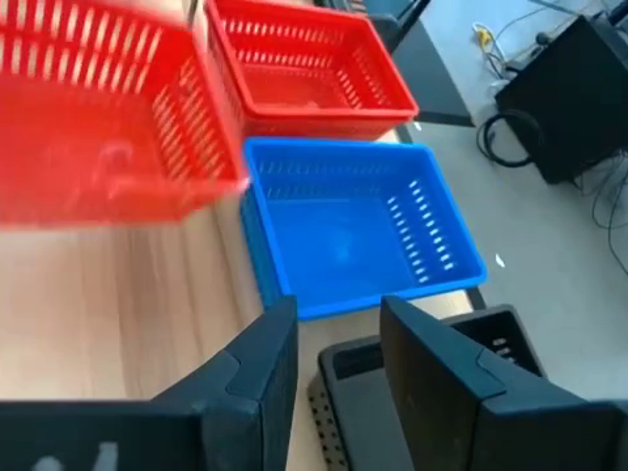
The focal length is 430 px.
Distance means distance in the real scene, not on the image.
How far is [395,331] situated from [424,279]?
23.8 cm

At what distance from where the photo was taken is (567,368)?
64.29 inches

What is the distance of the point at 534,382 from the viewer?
6.3 centimetres

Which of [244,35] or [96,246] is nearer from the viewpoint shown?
[96,246]

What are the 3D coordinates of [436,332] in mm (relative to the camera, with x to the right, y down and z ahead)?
(24, 19, 82)

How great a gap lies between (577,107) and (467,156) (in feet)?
1.843

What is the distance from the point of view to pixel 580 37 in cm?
192.9

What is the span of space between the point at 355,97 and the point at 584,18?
208.6cm

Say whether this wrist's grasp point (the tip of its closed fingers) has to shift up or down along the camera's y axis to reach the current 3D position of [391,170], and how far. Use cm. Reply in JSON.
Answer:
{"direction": "up", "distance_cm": 6.9}

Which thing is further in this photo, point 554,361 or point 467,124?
point 467,124

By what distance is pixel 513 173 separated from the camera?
209.8cm

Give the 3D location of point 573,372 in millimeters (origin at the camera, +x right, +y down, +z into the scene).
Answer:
(999, 526, 1636)

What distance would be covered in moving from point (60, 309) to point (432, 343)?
10.35 inches

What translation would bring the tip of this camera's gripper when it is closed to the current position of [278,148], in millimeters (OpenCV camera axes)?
(-31, -73, 154)

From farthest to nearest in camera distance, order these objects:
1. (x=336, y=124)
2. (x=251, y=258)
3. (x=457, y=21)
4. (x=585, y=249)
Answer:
(x=457, y=21) > (x=585, y=249) > (x=336, y=124) > (x=251, y=258)

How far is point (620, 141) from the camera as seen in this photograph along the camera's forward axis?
6.220ft

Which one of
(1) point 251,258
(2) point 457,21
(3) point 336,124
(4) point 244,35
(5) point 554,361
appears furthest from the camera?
(2) point 457,21

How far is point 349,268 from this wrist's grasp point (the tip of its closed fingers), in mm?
206

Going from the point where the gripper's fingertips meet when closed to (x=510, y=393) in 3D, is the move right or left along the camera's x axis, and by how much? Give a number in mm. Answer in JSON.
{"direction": "right", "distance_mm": 19}

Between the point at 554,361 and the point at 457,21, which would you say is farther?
the point at 457,21

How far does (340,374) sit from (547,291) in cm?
181.7

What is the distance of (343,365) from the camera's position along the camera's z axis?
24.0cm

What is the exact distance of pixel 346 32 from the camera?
14.95 inches

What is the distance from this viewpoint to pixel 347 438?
8.00 inches

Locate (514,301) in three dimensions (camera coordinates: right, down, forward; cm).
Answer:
(78.6, 25.9, 167.1)

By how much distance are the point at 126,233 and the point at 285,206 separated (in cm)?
11.8

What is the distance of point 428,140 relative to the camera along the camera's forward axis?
6.300 ft
